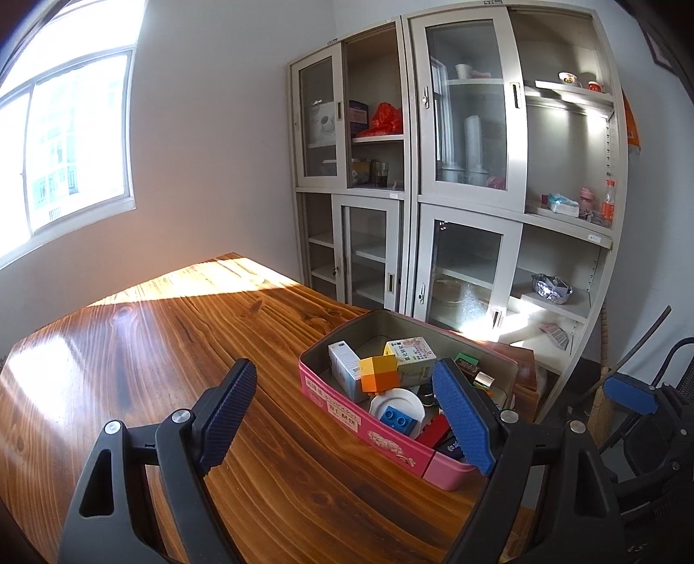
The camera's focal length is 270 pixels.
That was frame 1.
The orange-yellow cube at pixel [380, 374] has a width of 4.3 centimetres.
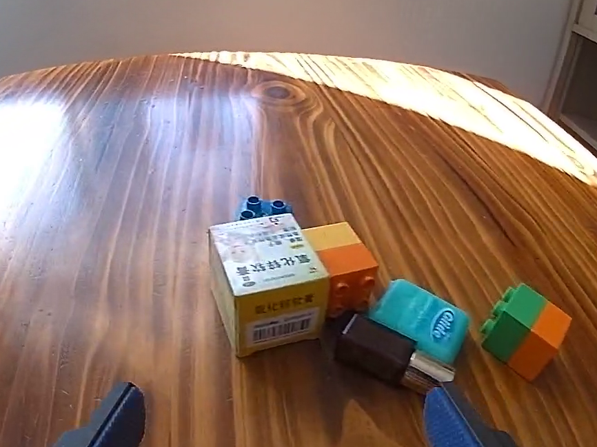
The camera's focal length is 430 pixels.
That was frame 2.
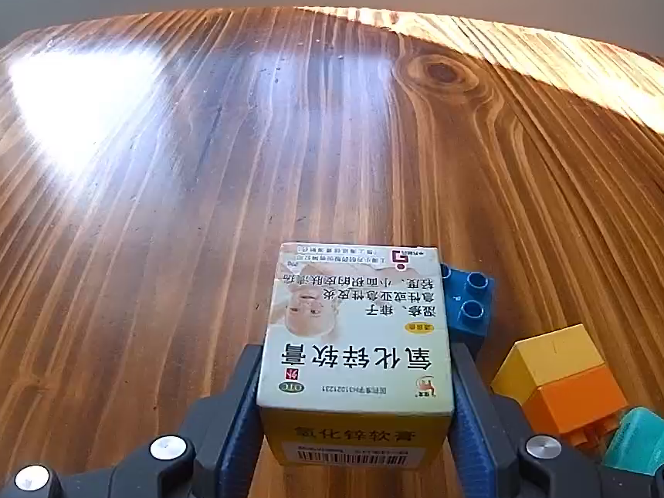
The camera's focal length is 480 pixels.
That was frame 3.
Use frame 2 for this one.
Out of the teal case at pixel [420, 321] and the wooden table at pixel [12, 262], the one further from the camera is the wooden table.
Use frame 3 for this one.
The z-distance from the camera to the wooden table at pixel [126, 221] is 23.6 centimetres.
